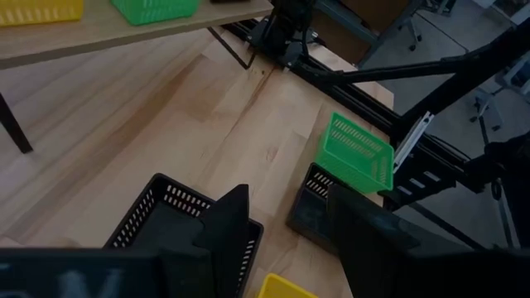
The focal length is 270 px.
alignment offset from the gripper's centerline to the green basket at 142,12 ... Left: 14.9 cm / up: 10.1 cm
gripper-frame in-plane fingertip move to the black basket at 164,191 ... Left: 14.4 cm / down: 11.2 cm
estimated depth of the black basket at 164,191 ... 34.7 cm
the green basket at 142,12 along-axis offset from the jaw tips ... 23.4 cm
